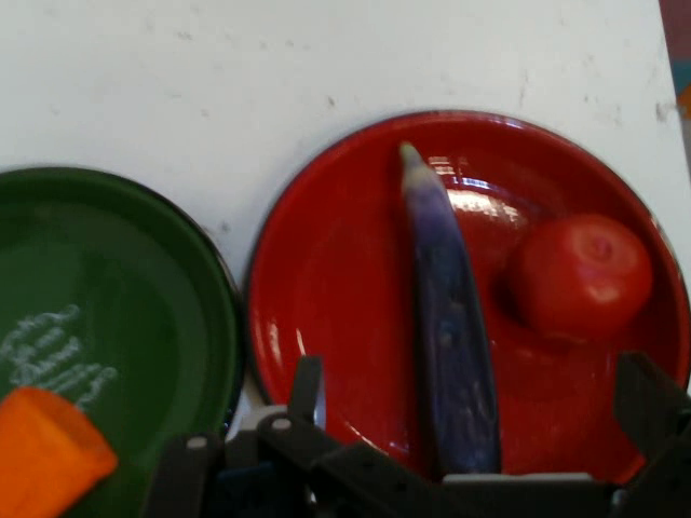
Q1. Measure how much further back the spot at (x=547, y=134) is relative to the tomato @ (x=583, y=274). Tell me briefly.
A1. Roughly 5.4 cm.

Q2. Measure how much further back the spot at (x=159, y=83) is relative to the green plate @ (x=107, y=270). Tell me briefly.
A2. Roughly 5.8 cm.

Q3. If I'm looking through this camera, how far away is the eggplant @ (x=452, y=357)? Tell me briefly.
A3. 34.4 cm or so.

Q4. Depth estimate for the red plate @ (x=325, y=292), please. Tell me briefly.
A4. Approximately 38.5 cm.

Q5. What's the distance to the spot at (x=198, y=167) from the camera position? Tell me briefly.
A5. The camera is 41.5 cm from the spot at (x=198, y=167).

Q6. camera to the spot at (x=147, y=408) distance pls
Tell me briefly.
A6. 35.3 cm from the camera.

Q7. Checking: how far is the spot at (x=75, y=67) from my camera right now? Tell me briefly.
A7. Somewhere near 43.7 cm.

